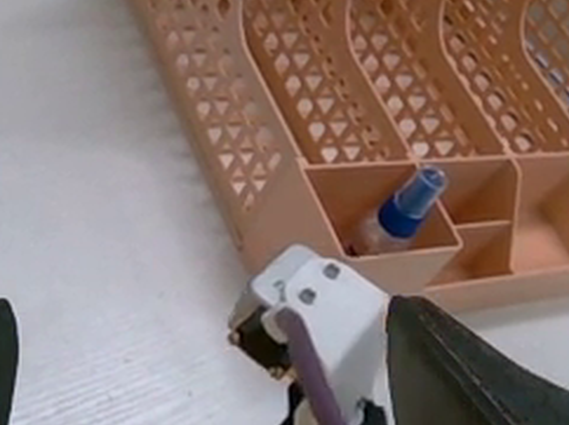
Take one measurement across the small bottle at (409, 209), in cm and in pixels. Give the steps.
Actual size ~ 6.0 cm
Opposite edges: (365, 254), (443, 176)
Size in pixels = sqrt((443 - 365)**2 + (254 - 176)**2) = 110 px
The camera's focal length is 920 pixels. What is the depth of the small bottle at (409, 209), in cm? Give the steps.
Depth = focal length * actual size / size in pixels = 920 * 6.0 / 110 = 50.2 cm
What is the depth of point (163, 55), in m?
0.64
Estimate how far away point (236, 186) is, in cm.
57.1
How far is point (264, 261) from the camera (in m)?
0.55
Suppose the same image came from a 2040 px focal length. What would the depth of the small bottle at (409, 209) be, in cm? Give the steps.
Depth = focal length * actual size / size in pixels = 2040 * 6.0 / 110 = 111.3 cm
